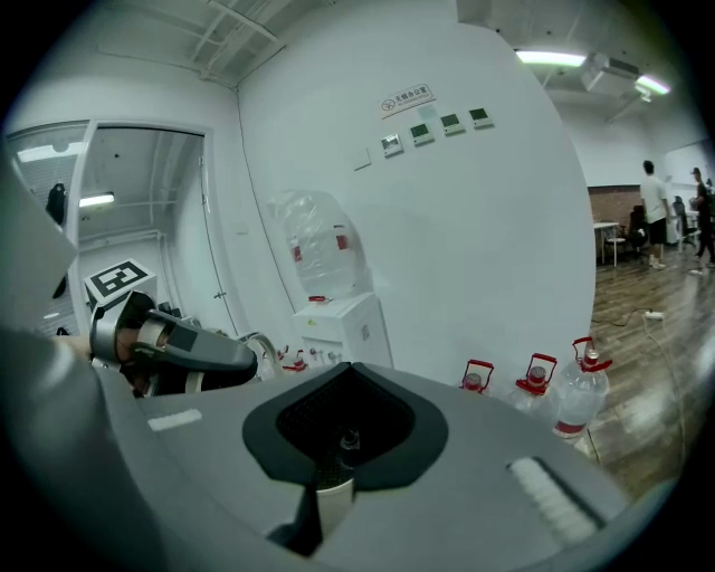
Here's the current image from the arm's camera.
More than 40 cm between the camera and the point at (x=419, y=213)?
yes
